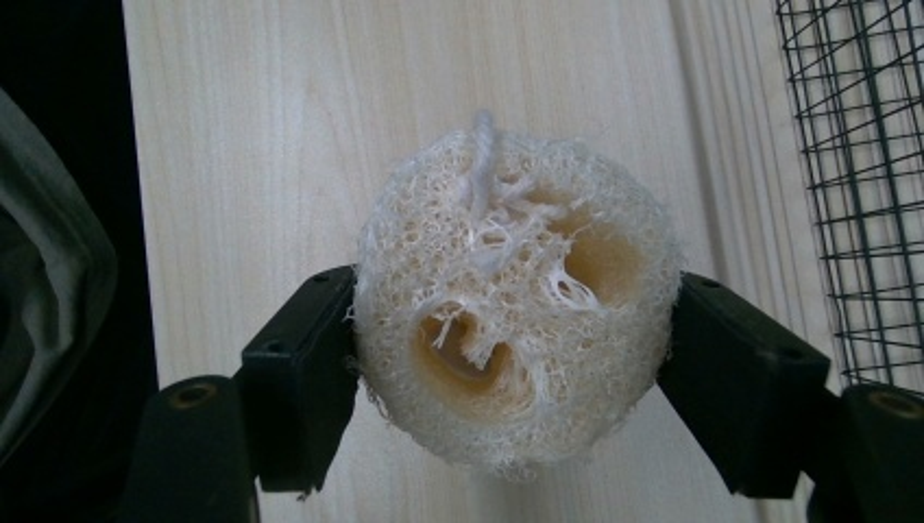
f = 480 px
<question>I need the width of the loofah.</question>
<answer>48 mm</answer>
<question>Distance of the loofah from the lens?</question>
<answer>67 mm</answer>
